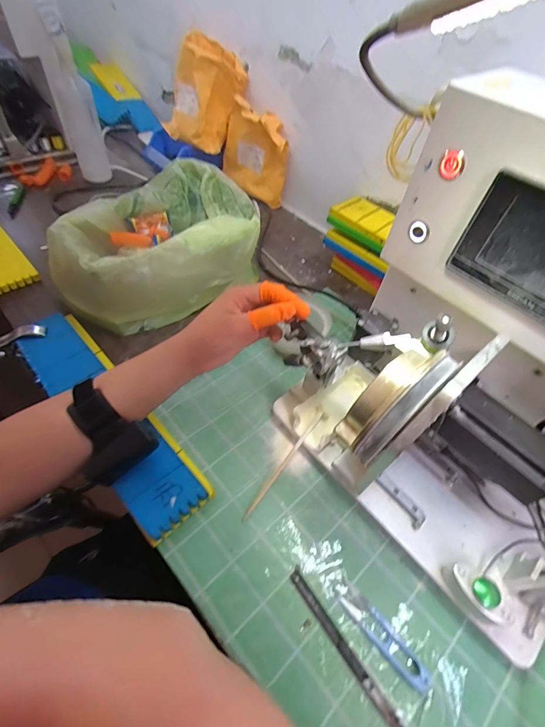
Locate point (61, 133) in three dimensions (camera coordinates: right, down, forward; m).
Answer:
(-0.434, -0.473, 0.702)

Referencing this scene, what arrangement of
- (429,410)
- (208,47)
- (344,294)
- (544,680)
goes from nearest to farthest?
(429,410) → (544,680) → (344,294) → (208,47)

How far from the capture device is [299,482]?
404mm

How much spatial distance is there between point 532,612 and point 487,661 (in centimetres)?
6.2

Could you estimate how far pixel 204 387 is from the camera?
47.0 centimetres

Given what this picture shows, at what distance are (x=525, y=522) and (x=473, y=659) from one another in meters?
0.149

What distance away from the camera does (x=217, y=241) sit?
0.503 metres

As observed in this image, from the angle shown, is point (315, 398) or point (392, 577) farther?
point (315, 398)

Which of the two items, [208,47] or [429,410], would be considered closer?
[429,410]

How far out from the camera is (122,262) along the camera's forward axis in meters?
0.442

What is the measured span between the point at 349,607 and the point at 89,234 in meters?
0.563

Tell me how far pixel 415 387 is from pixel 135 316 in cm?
40.1

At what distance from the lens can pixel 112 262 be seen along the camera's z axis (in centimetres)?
43.8

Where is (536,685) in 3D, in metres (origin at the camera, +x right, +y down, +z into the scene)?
(0.240, 0.293, 0.310)

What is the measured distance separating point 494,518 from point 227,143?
0.832 metres

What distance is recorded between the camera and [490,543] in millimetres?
362

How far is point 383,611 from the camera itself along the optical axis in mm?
332

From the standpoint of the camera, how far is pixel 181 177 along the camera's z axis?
568 mm

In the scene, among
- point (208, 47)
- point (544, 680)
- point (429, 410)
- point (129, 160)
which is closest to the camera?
point (429, 410)

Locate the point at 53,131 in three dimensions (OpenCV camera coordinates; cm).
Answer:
(-45.7, -48.2, 71.1)

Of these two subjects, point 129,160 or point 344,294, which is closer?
point 344,294

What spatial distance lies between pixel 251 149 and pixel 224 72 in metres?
0.141

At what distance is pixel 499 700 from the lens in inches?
11.94
